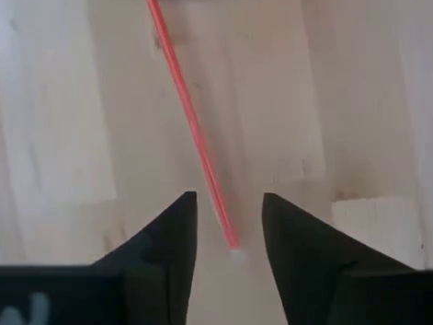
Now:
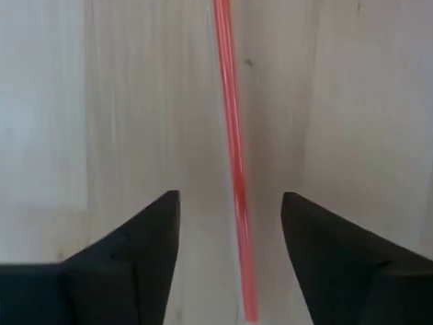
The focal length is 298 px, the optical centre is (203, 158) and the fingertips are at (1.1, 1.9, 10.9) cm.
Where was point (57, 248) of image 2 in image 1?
[101, 231]
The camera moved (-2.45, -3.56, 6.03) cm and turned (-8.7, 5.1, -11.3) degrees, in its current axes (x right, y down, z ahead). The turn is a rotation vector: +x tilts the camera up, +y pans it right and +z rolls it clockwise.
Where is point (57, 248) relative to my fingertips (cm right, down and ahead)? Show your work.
Same point in image 1: (101, 231)
Lens distortion: small
With the camera's turn undone = (101, 231) rotated by (8.7, -5.1, 11.3) degrees = (65, 162)
Shift in y = 162 - 248 = -86 px
Pixels from centre = 162 - 158 = 4 px
Depth = (focal length * move down - pixels from centre * move ahead) / shift = (298 * (-3.56) - 4 * 6.03) / (-86) = (-1060.88 - 24.12) / (-86) = -1085 / (-86) = 12.6 cm
Right of the camera = (x - centre x) * depth / focal length = (57 - 203) * 12.6 / 298 = -6.2 cm
Down from the camera = (y - centre y) * depth / focal length = (248 - 158) * 12.6 / 298 = 3.8 cm
Offset = (right, down, depth) - fingertips = (-6.2, 3.8, 12.6) - (1.1, 1.9, 10.9) = (-7.3, 1.9, 1.7) cm
Between the fingers? no
